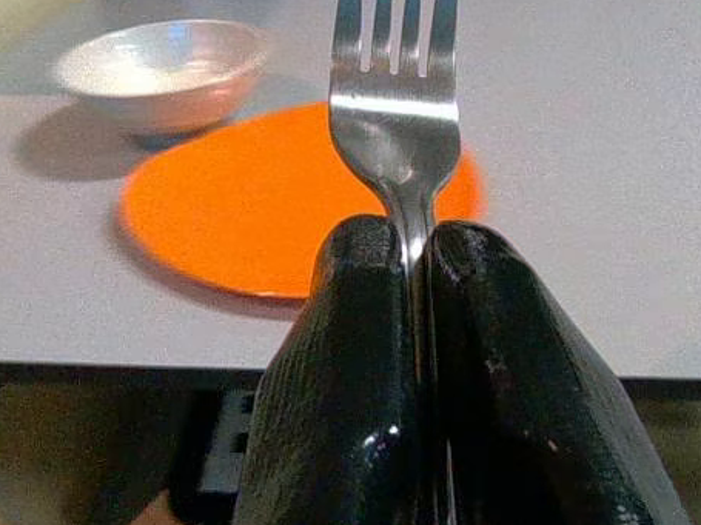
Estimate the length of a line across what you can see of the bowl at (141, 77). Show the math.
Actual span ≈ 14.6 cm
Edge pixels: (56, 77), (258, 77)
Apparent span = 258 - 56 = 202 px
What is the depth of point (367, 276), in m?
0.074
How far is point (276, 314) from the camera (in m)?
0.304
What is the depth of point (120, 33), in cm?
50.3
